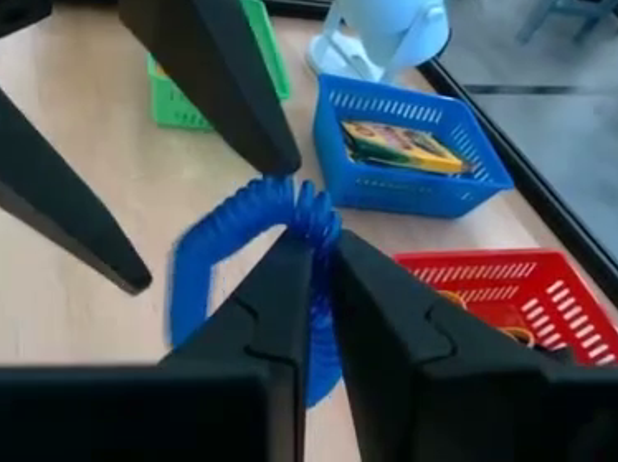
> How far is it from the green basket @ column 174, row 113 over to the blue coil @ column 263, row 207?
a: 49 cm
b: 33 cm
b
> How far is it from the blue basket @ column 366, row 187 over to the red basket @ column 519, row 287?
a: 24 cm
b: 14 cm
c: 43 cm
b
> Estimate the blue basket @ column 366, row 187's real width, not how big it looks in the image.
a: 4 cm
b: 16 cm
c: 31 cm
d: 8 cm
b
